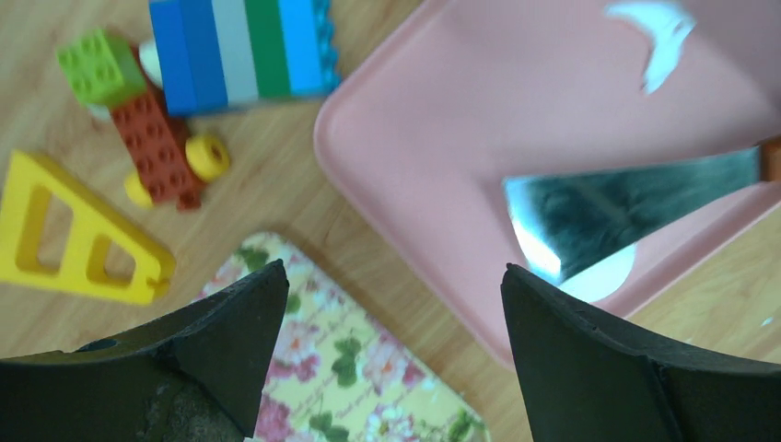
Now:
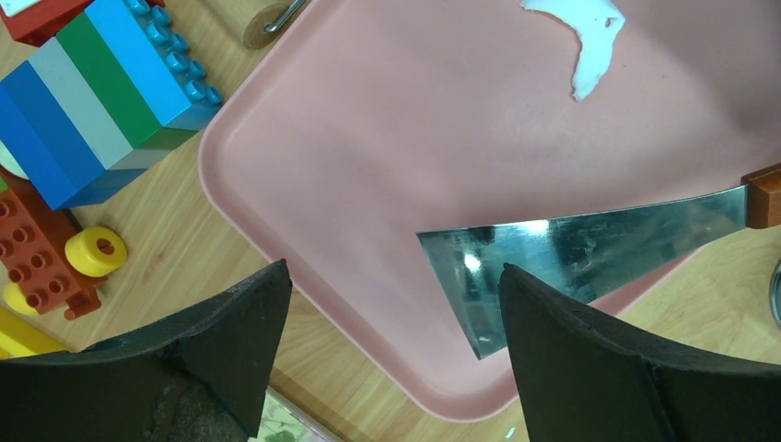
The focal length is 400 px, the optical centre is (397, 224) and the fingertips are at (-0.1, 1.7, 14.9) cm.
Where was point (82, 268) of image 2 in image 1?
[198, 167]
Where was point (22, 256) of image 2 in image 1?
[150, 148]
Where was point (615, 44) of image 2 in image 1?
[682, 48]
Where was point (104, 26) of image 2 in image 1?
out of view
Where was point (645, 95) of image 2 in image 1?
[707, 89]
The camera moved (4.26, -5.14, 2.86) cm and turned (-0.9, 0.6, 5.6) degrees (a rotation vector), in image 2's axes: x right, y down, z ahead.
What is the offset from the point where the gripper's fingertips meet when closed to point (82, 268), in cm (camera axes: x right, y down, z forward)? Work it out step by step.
In image 1: (198, 167)
Lens distortion: small
Without the rotation = (198, 167) rotated by (0.9, -0.6, -5.6) degrees = (187, 180)
Shift in x = 187 - 82 = 105 px
Pixels from centre = 187 - 397 = -210 px
Depth = (focal length * move right - pixels from centre * move ahead) / shift = (400 * 4.26 - (-210) * 2.86) / 105 = (1704 - (-600.6)) / 105 = 2304.6 / 105 = 21.9 cm
Right of the camera ≈ -17.5 cm
Down from the camera ≈ 2.4 cm
Offset = (right, down, depth) - fingertips = (-17.5, 2.4, 21.9) - (-0.1, 1.7, 14.9) = (-17.4, 0.7, 7.0) cm
Between the fingers? no
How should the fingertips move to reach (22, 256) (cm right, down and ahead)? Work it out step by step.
In image 1: (150, 148)
Lens distortion: small
Without the rotation = (150, 148) rotated by (0.9, -0.6, -5.6) degrees = (137, 166)
Shift in x = 137 - 22 = 115 px
Pixels from centre = 137 - 397 = -260 px
Depth = (focal length * move right - pixels from centre * move ahead) / shift = (400 * 4.26 - (-260) * 2.86) / 115 = (1704 - (-743.6)) / 115 = 2447.6 / 115 = 21.3 cm
Right of the camera ≈ -20.3 cm
Down from the camera ≈ 1.7 cm
Offset = (right, down, depth) - fingertips = (-20.3, 1.7, 21.3) - (-0.1, 1.7, 14.9) = (-20.2, 0.0, 6.4) cm
Between the fingers? no
